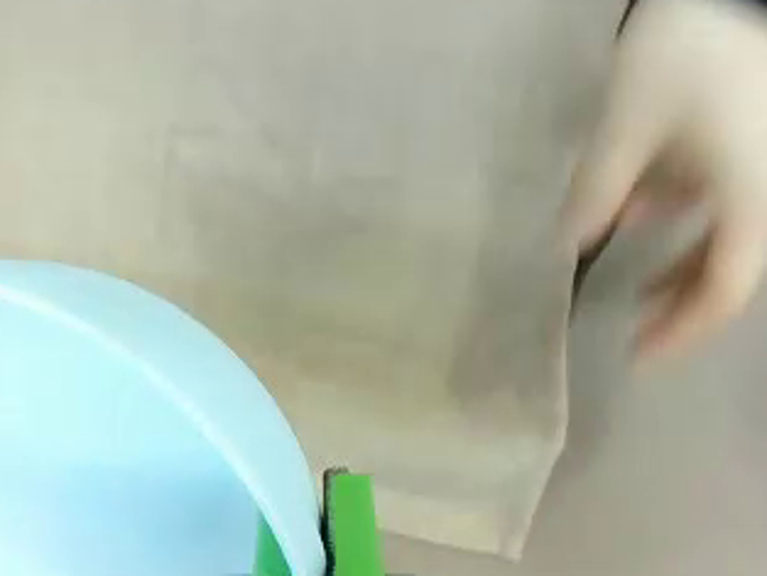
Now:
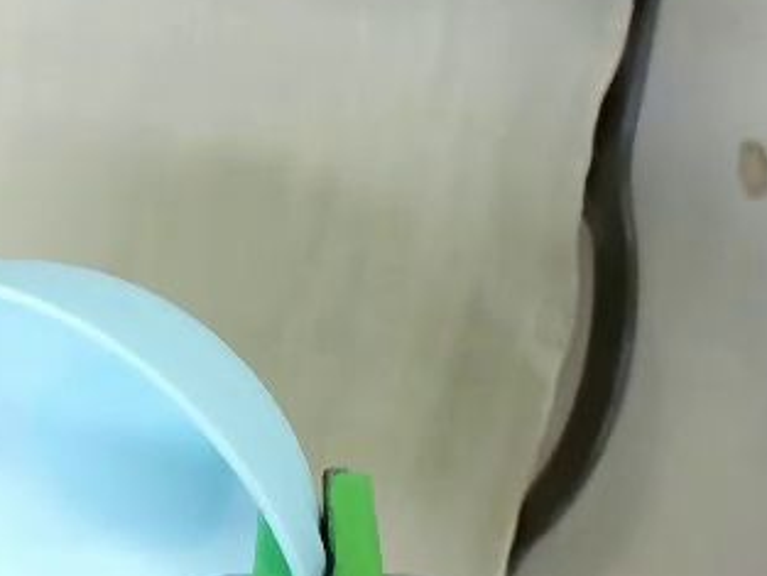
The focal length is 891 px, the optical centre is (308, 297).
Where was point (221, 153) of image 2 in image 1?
[381, 19]
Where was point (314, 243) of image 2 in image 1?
[442, 76]
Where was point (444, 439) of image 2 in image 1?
[528, 205]
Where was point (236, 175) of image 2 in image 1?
[390, 33]
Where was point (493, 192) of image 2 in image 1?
[556, 42]
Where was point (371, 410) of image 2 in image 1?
[478, 187]
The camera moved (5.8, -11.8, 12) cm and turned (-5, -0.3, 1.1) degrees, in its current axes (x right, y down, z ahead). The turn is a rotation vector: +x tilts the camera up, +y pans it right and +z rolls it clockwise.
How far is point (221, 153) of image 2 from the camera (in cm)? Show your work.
In image 1: (381, 19)
Lens distortion: too large to triangulate
Depth by eye ~ 25.8 cm
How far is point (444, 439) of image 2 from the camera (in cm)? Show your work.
In image 1: (528, 205)
Lens distortion: small
Corrected for the turn = (528, 205) rotated by (5, 0.3, -1.1) degrees = (533, 121)
Shift in y = 121 - 439 = -318 px
Pixels from centre = 121 - 297 = -176 px
Depth = (focal length * move down - pixels from centre * move ahead) / shift = (891 * (-11.8) - (-176) * 12) / (-318) = (-10513.8 - (-2112)) / (-318) = -8401.8 / (-318) = 26.4 cm
